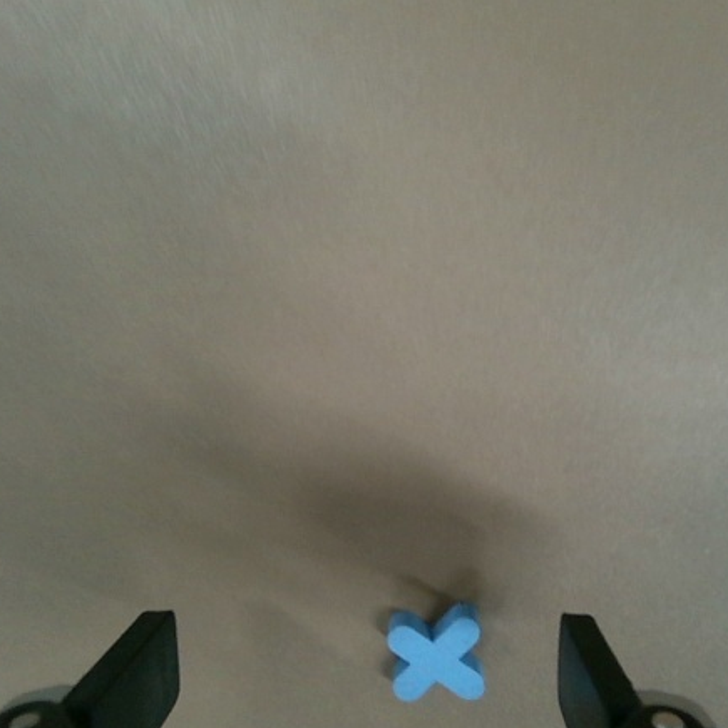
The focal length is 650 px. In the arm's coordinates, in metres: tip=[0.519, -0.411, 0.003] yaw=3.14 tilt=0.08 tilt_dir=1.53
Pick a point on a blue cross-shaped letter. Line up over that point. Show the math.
Blue cross-shaped letter: pixel (435, 655)
Spot straight below the gripper: (370, 629)
Offset right in the image ≈ 0.017 m
Offset up in the image ≈ -0.004 m
Image right, in the arm's axes = (cos(yaw), sin(yaw)) = (cos(3.14), sin(3.14)) = (-1.000, 0.002)
Image up, in the arm's axes = (-sin(yaw), cos(yaw)) = (-0.002, -1.000)
Move = offset right × image right + offset up × image up = 0.017 × (-1.000, 0.002) + (-0.004) × (-0.002, -1.000) = (-0.017, 0.004) m
Target = tip + move = (0.519, -0.411) + (-0.017, 0.004) = (0.502, -0.407) m
Distance to move = √((-0.017)² + 0.004²) = 0.017 m
Lined up already (within 0.02 m)? 0.017 < 0.02, so yes
